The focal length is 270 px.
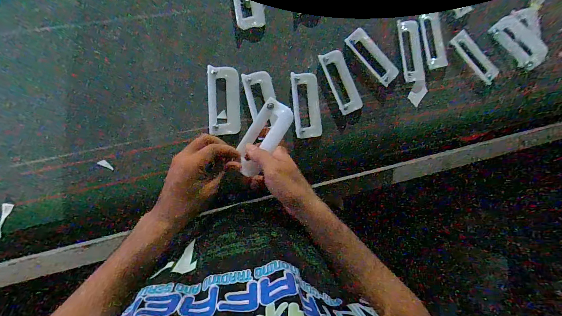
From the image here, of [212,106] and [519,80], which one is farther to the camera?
[519,80]

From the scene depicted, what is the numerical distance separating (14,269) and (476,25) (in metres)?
0.96

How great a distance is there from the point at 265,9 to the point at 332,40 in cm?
14.1

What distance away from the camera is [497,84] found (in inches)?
22.59

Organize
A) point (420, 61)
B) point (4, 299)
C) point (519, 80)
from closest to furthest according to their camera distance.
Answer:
point (4, 299) < point (420, 61) < point (519, 80)

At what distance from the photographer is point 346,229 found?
1.246 ft

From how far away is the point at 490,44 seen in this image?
0.57 metres

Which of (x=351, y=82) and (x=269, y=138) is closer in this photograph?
(x=269, y=138)

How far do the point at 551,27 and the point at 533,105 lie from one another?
6.96 inches

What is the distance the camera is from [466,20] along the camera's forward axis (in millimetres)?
563

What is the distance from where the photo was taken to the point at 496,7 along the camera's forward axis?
0.56m

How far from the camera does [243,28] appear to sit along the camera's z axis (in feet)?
1.66

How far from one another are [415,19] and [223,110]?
0.42 meters

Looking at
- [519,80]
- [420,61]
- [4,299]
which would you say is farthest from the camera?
[519,80]

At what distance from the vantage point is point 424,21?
1.785 ft

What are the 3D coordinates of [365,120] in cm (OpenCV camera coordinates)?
(16.6, -7.3, 53.6)

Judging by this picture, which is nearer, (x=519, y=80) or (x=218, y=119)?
(x=218, y=119)

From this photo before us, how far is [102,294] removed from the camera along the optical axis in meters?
0.33

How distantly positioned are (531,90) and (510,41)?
14.9 cm

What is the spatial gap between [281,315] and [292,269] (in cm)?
6.0

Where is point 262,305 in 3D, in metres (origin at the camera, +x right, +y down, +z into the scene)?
(-0.018, 0.145, 0.269)

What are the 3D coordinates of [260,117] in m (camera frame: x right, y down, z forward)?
(-0.032, -0.064, 0.431)

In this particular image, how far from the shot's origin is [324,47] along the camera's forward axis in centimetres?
52.7
